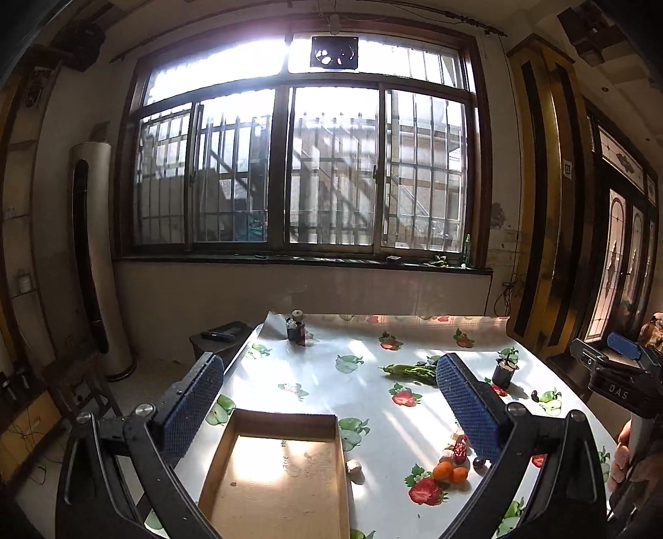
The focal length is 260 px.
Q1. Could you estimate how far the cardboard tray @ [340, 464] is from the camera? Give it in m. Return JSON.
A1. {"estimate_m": 0.34}

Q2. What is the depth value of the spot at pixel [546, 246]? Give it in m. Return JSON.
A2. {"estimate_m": 1.13}

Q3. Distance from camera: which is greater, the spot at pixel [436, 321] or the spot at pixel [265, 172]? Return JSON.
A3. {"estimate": "spot at pixel [265, 172]"}

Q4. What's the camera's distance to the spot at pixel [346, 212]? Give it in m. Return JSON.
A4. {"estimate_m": 1.53}

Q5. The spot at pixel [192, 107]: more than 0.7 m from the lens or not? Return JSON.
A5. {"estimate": true}

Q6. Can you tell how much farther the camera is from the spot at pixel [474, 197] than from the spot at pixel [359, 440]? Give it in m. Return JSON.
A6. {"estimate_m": 0.97}

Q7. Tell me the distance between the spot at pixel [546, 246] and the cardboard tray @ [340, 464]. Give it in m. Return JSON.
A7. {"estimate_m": 1.60}

